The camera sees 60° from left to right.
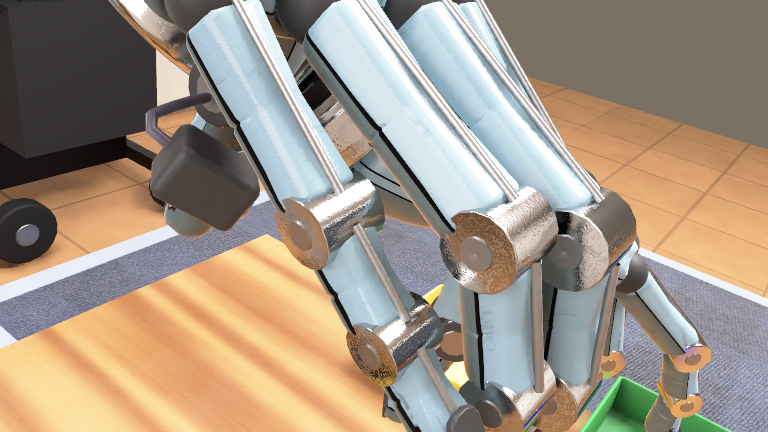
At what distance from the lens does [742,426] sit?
1.73m

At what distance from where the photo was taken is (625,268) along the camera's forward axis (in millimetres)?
268

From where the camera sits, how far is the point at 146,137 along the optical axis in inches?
113.98

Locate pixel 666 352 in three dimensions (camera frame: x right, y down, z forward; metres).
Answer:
(0.126, 0.061, 0.299)

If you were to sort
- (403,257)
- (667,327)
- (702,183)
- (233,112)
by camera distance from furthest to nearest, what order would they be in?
1. (702,183)
2. (403,257)
3. (667,327)
4. (233,112)

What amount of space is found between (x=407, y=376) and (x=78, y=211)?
2.38m

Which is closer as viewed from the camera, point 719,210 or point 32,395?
point 32,395

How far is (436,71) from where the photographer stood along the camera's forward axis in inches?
5.52

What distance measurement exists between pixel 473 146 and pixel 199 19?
0.06 meters

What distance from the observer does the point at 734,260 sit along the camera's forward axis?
102.73 inches

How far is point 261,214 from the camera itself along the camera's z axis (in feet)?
7.82

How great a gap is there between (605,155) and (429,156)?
11.724ft

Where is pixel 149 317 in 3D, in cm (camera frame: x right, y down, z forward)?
(-18.7, 8.1, 53.2)

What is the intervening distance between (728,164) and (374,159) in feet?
12.72

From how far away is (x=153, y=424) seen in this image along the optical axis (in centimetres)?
43.6

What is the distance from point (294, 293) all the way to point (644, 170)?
312.7cm

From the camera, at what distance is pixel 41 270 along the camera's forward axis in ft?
6.37

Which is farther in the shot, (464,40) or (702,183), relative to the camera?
(702,183)

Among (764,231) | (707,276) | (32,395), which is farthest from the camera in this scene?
(764,231)

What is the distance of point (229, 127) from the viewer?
206 mm

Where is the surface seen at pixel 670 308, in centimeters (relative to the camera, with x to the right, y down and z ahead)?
(12.3, 4.0, 28.6)

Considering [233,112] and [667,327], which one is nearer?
[233,112]

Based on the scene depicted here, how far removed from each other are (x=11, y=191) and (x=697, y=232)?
265.3 centimetres
